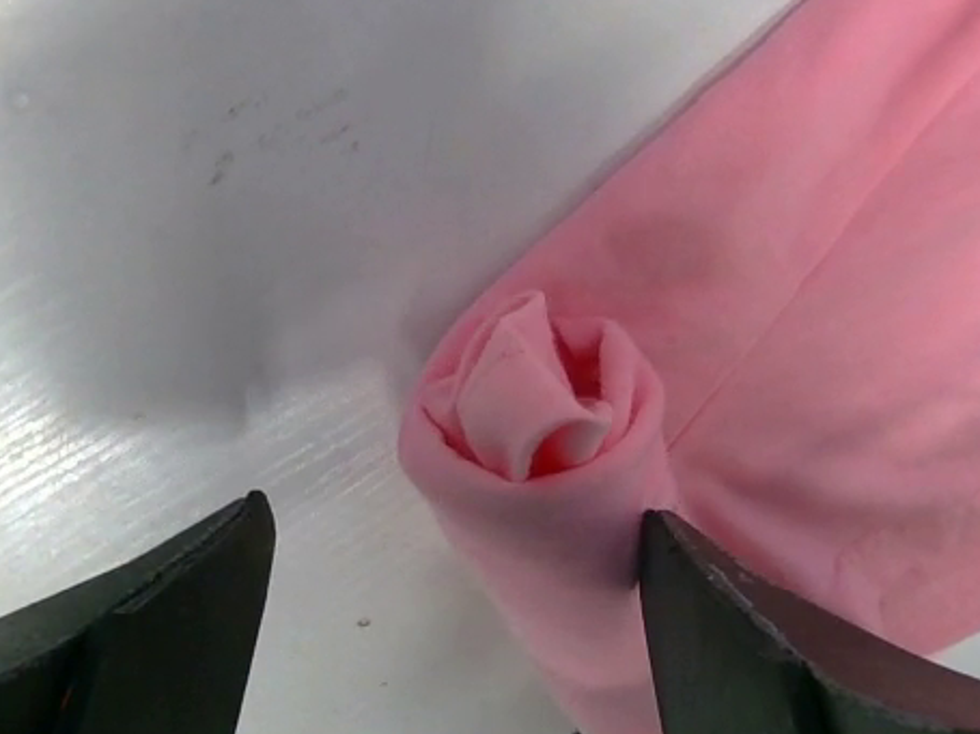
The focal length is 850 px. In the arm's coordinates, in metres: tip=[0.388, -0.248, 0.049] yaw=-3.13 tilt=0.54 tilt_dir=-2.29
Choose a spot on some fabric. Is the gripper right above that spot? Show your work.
Fabric: pixel (858, 326)
Where the gripper would land: (450, 517)
Error right in the picture ≈ 0.109 m
Error up in the picture ≈ 0.013 m
Picture right, in the arm's axes = (cos(yaw), sin(yaw)) = (cos(-3.13), sin(-3.13)) = (-1.000, -0.012)
Picture up, in the arm's axes = (-sin(yaw), cos(yaw)) = (0.012, -1.000)
Move = error right × picture right + error up × picture up = 0.109 × (-1.000, -0.012) + 0.013 × (0.012, -1.000) = (-0.109, -0.014) m
Target = tip + move = (0.388, -0.248) + (-0.109, -0.014) = (0.279, -0.262) m
Length of the move = √((-0.109)² + (-0.014)²) = 0.110 m
Lined up (within 0.02 m)? 0.110 ≥ 0.02, so no
